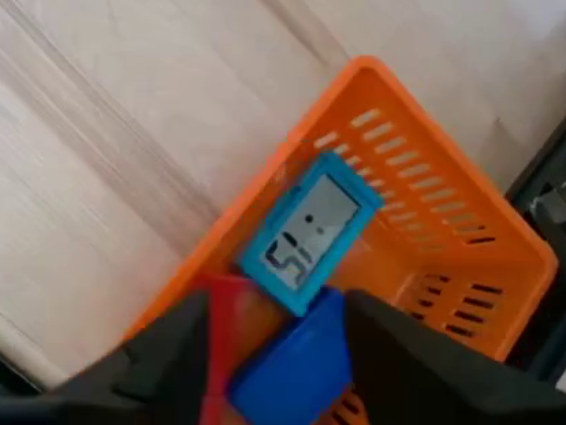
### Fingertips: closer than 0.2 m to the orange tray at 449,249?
Yes.

